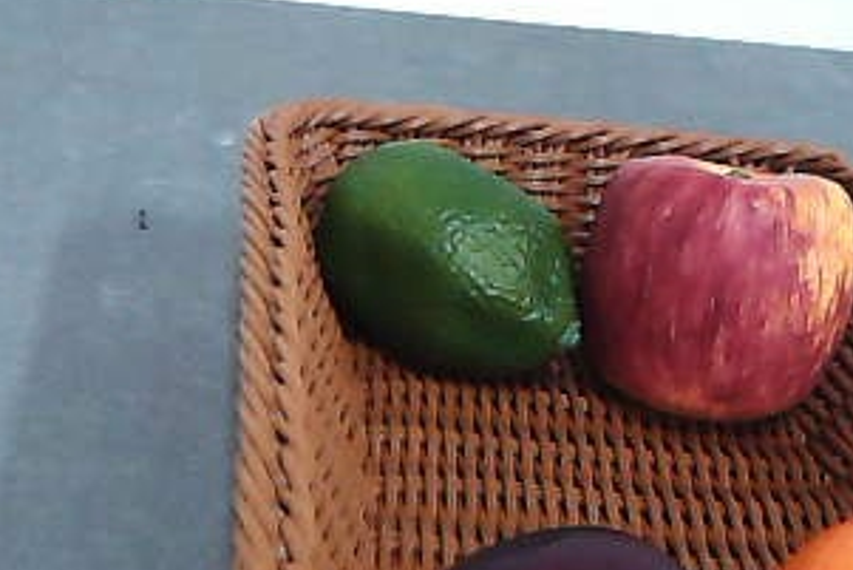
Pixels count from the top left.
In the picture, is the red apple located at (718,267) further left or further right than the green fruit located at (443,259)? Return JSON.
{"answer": "right"}
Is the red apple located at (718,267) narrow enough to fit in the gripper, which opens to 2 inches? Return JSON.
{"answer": false}
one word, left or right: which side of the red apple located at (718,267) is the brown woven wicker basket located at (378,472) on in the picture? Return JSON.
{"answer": "left"}
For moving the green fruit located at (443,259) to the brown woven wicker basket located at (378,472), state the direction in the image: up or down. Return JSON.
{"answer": "down"}
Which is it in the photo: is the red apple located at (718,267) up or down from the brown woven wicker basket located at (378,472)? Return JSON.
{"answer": "up"}
